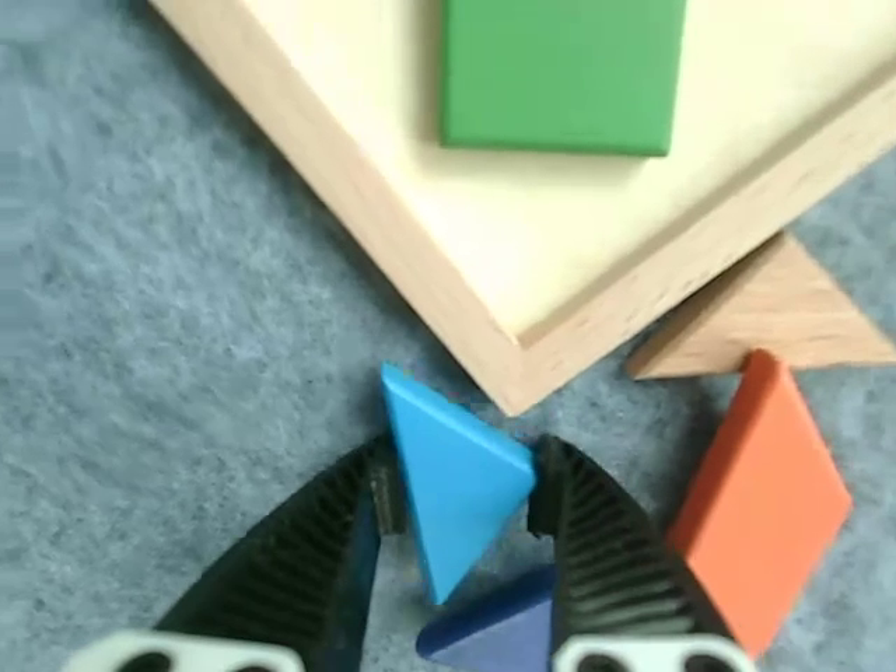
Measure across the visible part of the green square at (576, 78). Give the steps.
Actual span ≈ 3.5 cm
Opposite edges: (441, 78), (676, 78)
Span in the image = 676 - 441 = 235 px
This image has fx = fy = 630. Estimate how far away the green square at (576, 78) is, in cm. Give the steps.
Distance = focal length * actual span / span in the image = 630 * 3.5 / 235 = 9.4 cm
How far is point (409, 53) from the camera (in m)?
0.100
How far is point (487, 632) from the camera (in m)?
0.123
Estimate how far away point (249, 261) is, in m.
0.111
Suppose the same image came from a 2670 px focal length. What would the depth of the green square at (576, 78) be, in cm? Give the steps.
Distance = focal length * actual span / span in the image = 2670 * 3.5 / 235 = 39.8 cm
